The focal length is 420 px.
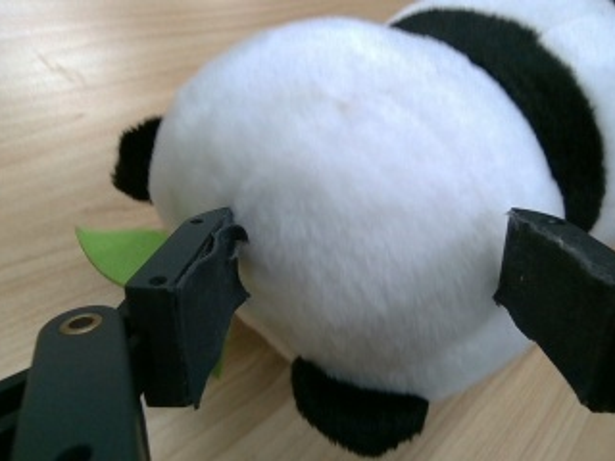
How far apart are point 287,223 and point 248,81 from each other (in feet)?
0.146

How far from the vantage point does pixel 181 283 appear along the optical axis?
6.9cm

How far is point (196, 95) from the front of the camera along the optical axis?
0.426 feet

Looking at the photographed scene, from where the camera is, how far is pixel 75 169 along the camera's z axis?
0.655ft

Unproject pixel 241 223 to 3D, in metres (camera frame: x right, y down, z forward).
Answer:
(-0.017, -0.002, 0.109)

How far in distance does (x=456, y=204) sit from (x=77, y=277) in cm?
14.8

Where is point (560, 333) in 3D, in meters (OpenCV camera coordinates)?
(0.047, 0.019, 0.074)

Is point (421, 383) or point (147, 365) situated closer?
point (147, 365)

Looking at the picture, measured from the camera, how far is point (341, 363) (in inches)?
4.81

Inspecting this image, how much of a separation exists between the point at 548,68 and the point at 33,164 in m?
0.213

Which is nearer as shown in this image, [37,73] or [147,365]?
[147,365]

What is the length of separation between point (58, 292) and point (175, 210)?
3.00 inches

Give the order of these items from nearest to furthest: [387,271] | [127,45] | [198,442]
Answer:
[387,271] < [198,442] < [127,45]

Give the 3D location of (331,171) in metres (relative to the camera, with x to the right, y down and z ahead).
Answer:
(0.007, -0.016, 0.111)

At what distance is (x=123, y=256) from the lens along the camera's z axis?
0.587ft

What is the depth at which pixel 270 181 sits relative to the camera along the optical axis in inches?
4.53

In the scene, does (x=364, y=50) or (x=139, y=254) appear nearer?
(x=364, y=50)

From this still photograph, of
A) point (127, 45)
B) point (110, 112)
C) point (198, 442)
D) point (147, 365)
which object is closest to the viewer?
point (147, 365)

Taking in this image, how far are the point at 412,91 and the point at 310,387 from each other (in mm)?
94

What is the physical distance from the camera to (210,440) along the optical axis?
0.151 metres

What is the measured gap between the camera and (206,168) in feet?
0.401

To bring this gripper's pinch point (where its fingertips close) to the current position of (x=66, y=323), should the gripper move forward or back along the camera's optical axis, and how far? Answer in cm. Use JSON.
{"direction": "back", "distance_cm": 4.3}

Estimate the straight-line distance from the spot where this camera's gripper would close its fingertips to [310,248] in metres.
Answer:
0.015

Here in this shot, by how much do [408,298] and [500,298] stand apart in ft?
0.078

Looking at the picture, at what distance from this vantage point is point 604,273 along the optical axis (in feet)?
0.211

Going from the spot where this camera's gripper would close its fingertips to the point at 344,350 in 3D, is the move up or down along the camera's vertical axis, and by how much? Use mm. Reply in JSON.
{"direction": "down", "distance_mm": 32}

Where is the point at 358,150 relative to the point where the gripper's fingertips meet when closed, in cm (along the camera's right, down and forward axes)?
(-0.2, -2.3, 0.1)
